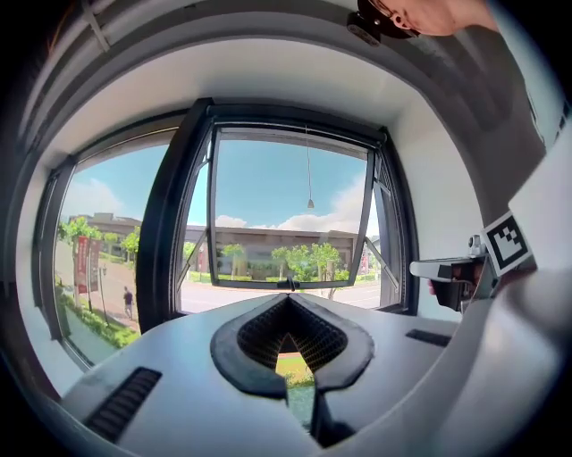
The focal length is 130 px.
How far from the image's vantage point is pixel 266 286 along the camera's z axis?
663mm

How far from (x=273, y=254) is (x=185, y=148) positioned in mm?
566

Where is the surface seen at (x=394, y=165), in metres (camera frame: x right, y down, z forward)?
(0.493, -0.291, 0.492)

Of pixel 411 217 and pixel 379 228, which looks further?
pixel 379 228

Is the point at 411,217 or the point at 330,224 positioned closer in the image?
the point at 411,217

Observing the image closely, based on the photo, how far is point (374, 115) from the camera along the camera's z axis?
1.564 feet

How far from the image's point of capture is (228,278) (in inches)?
25.07

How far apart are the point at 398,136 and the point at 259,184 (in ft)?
2.33

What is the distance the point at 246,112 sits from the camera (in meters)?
0.43

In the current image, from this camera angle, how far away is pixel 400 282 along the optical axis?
411 millimetres

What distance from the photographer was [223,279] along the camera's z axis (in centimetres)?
63.5

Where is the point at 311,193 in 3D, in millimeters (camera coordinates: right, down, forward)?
(113, -165, 609)

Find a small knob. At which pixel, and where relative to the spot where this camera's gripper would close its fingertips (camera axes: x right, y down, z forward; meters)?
[311, 203], offset (0.106, -0.170, 0.511)

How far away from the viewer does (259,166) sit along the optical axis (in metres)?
0.56

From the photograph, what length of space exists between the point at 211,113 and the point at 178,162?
0.27 m

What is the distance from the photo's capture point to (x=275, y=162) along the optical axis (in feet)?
1.87

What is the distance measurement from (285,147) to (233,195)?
1.057 ft
